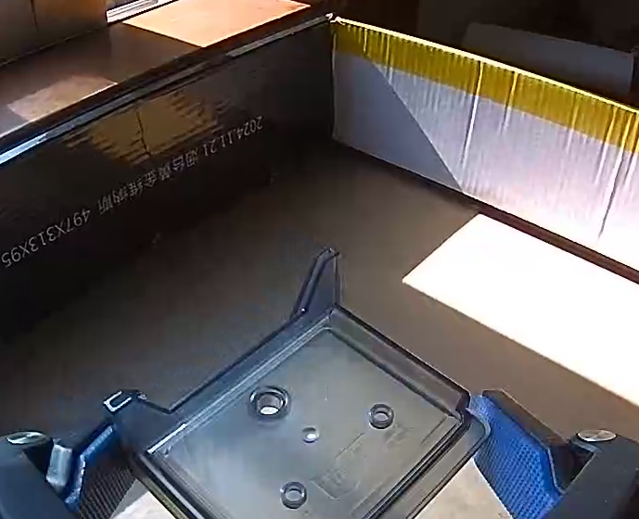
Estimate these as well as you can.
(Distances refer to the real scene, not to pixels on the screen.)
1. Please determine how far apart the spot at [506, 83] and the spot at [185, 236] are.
About 20.4 centimeters
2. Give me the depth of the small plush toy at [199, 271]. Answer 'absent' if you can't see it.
absent
